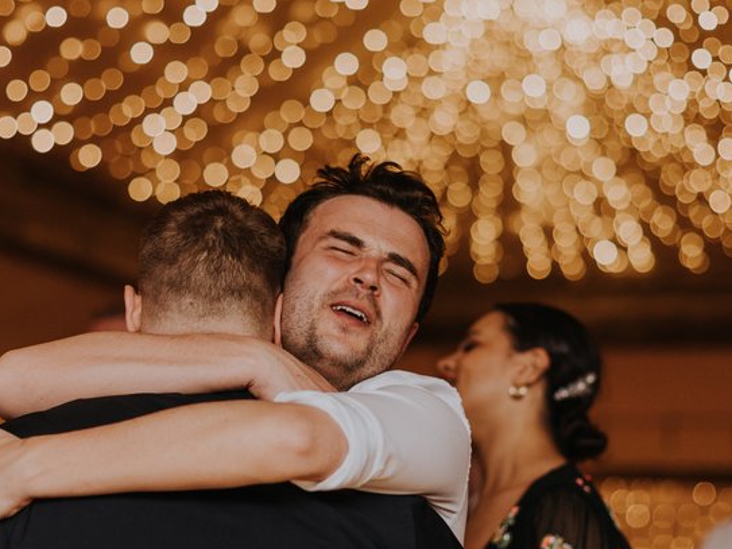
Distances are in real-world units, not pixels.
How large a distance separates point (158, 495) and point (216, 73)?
4.05m

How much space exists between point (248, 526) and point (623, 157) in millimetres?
5213

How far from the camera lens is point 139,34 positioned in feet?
15.7

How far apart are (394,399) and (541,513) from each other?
39.3 inches

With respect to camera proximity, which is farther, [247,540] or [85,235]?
[85,235]

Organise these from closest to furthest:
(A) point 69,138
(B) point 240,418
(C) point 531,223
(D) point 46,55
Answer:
(B) point 240,418
(D) point 46,55
(A) point 69,138
(C) point 531,223

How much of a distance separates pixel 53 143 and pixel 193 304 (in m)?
4.47

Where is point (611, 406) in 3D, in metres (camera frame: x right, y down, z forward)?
(1.56, 0.84, 8.76)

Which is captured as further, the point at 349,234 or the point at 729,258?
the point at 729,258

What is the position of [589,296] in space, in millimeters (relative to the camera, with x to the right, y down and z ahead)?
(1374, 133, 8473)

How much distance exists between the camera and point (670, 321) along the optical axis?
8425 millimetres

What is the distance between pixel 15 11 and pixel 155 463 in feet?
11.0

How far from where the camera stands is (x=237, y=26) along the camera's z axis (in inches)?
196

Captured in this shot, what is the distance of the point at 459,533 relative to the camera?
1700mm

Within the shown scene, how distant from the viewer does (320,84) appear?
18.7ft

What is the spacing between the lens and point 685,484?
28.5ft

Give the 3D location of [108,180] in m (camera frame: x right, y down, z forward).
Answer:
(-1.22, -0.45, 6.55)

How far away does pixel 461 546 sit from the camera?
1.58m

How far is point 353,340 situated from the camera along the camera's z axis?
184 cm

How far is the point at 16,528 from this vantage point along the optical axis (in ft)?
4.63

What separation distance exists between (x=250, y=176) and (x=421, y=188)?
427 cm

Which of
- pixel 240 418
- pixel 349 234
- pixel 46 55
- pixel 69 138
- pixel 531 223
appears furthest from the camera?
pixel 531 223

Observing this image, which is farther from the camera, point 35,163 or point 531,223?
point 531,223
